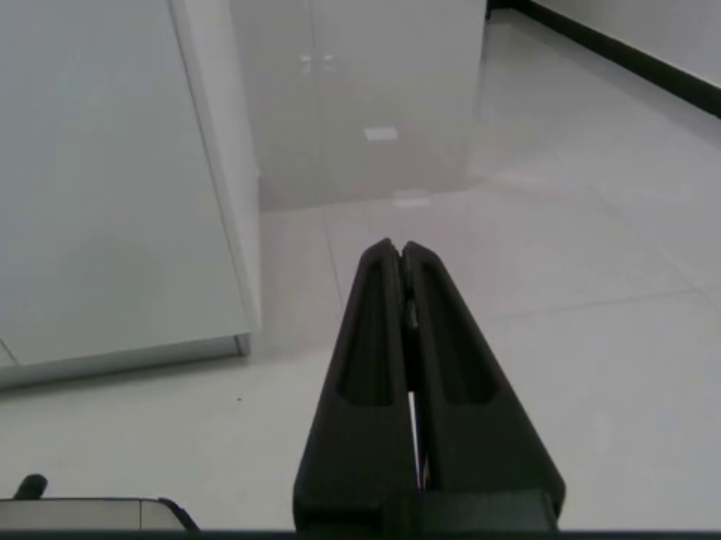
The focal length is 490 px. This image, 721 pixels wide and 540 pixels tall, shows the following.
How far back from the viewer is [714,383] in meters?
0.85

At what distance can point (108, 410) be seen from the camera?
0.86m

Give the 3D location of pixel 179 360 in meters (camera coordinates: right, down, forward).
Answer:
(-0.338, 0.173, 0.932)

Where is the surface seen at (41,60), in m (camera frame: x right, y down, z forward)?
(-0.348, -0.229, 0.541)

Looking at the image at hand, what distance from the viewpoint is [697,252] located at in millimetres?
1102

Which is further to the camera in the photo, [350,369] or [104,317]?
[104,317]

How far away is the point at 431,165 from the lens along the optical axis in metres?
1.38

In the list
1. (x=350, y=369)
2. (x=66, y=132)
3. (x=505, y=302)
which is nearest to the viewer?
(x=350, y=369)

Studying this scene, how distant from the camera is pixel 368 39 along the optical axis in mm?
1144

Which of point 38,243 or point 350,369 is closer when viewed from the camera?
point 350,369

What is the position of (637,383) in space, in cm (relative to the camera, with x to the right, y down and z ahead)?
(49.1, 20.1, 85.5)

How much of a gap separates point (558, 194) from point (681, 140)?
52.0cm

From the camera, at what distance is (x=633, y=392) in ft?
2.76

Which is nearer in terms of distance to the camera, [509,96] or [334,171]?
[334,171]

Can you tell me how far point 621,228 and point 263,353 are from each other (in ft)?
2.92

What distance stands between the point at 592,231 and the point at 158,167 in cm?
97.9

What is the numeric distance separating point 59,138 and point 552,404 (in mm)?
827

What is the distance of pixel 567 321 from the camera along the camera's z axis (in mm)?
968

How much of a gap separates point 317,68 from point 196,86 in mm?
627

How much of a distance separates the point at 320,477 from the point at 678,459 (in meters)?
0.89

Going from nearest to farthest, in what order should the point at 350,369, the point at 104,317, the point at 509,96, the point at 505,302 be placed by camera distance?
the point at 350,369 → the point at 104,317 → the point at 505,302 → the point at 509,96

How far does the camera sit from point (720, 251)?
110.3cm

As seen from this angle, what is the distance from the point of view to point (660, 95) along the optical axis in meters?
1.70
